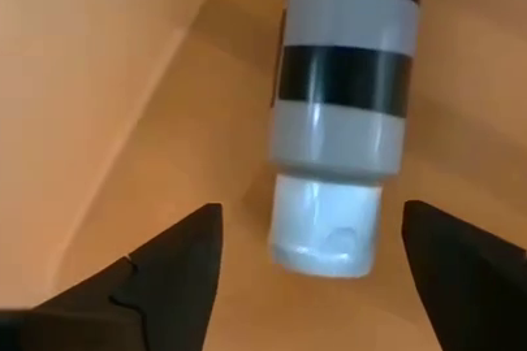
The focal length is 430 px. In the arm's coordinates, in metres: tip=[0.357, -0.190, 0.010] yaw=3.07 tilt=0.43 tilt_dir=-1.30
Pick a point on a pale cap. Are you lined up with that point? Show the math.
Pale cap: pixel (325, 226)
Going straight down, the gripper lands at: (321, 216)
Error right in the picture ≈ 0.002 m
Error up in the picture ≈ -0.001 m
Picture right, in the arm's axes = (cos(yaw), sin(yaw)) = (cos(3.07), sin(3.07)) = (-0.997, 0.072)
Picture up, in the arm's axes = (-sin(yaw), cos(yaw)) = (-0.072, -0.997)
Move = error right · picture right + error up · picture up = 0.002 · (-0.997, 0.072) + (-0.001) · (-0.072, -0.997) = (-0.002, 0.001) m
Goal = tip + move = (0.357, -0.190) + (-0.002, 0.001) = (0.355, -0.189) m
Distance to move = √((-0.002)² + 0.001²) = 0.002 m
Lined up (within 0.02 m)? 0.002 < 0.02, so yes
